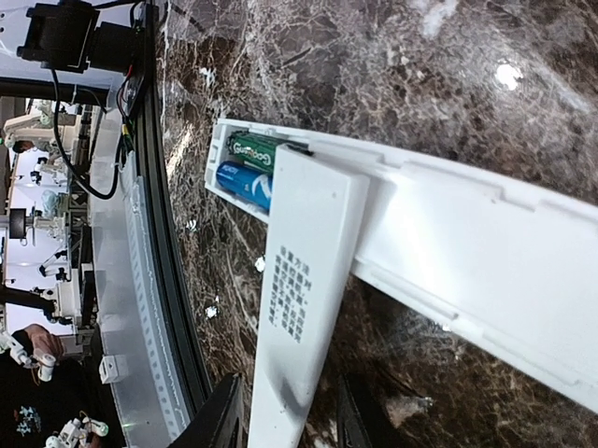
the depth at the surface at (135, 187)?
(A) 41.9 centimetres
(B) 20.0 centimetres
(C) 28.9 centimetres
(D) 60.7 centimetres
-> (C)
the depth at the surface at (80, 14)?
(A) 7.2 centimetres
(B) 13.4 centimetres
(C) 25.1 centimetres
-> (C)
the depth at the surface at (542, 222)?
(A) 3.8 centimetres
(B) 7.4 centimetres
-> (A)
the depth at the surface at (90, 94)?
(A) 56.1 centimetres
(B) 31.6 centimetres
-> (A)
